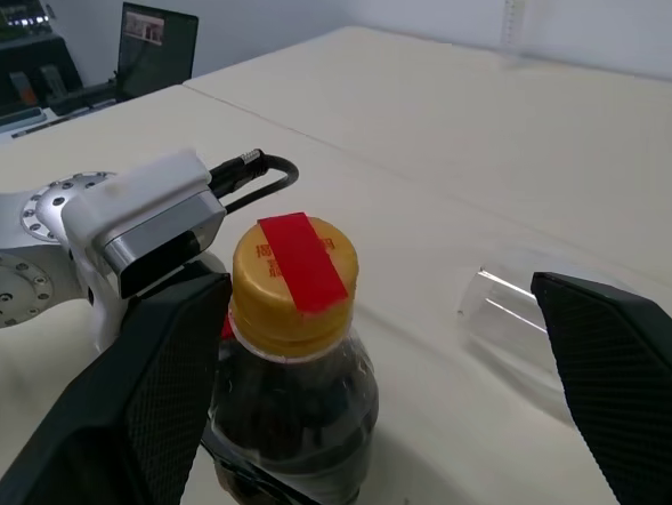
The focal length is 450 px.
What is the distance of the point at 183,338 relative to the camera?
0.244 ft

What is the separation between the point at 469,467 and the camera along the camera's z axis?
22.2cm

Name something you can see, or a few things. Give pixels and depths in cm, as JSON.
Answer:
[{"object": "yellow cap", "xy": [294, 283], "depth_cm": 9.6}]

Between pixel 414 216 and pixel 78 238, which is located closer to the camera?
pixel 78 238

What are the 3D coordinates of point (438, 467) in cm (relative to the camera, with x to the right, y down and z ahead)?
(5.1, 10.7, 22.3)

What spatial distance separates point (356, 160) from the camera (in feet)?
1.533

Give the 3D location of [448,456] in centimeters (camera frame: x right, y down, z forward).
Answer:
(5.7, 10.3, 22.7)

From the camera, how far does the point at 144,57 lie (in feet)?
3.158

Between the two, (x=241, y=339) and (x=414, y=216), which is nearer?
(x=241, y=339)

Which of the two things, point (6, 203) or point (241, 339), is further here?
point (6, 203)

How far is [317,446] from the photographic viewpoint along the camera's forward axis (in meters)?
0.124

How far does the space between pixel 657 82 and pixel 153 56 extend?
911mm

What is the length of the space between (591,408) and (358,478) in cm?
10.6

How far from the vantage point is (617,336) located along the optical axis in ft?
0.239

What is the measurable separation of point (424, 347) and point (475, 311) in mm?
45

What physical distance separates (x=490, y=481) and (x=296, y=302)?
178mm

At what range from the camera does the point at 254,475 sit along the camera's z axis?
5.42 inches

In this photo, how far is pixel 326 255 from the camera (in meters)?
0.102
